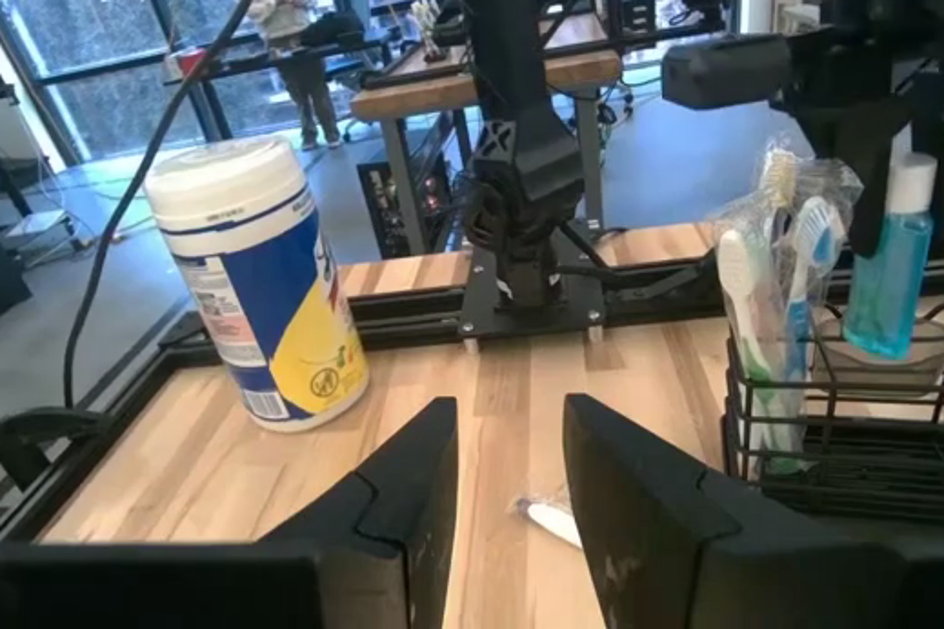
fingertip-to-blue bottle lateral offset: 6.8 in to the right
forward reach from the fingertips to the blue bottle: 5.9 in
